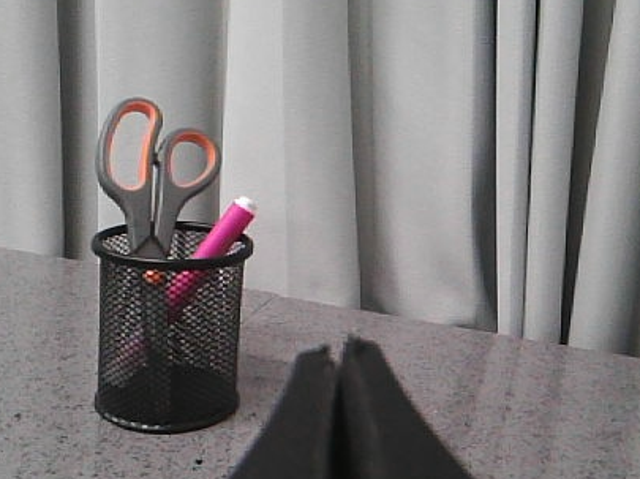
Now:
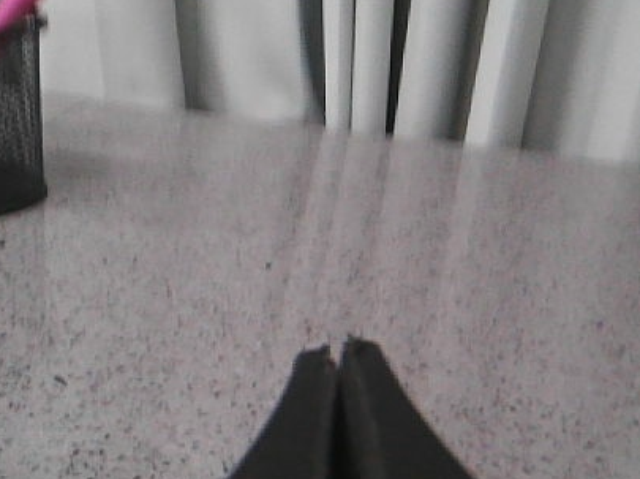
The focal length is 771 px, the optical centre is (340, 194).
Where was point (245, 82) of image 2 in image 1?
[417, 283]
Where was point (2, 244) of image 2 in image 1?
[199, 464]
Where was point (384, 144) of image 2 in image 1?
[559, 352]
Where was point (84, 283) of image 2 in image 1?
out of view
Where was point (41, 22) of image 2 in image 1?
[249, 249]
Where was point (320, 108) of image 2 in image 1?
[491, 314]
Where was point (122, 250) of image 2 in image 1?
hidden
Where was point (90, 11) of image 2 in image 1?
[280, 216]
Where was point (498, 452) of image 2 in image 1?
out of view
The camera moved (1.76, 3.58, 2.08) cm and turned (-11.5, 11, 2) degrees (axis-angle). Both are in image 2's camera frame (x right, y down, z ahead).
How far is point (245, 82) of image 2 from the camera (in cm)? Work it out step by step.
In image 1: (417, 283)
Lens distortion: small
Without the rotation = (417, 283) rotated by (11.5, -11, -2) degrees = (268, 127)
Parallax in y = 127 - 82 = 45 px
Pixels from centre = 127 - 194 = -67 px
Depth = (focal length × move down - pixels from centre × move ahead) / parallax = (771 × 3.58 - (-67) × 2.08) / 45 = (2760.18 - (-139.36)) / 45 = 2899.54 / 45 = 64.4 cm
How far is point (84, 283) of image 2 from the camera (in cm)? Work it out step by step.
In image 1: out of view, so can't triangulate
Depth ≈ 33.9 cm
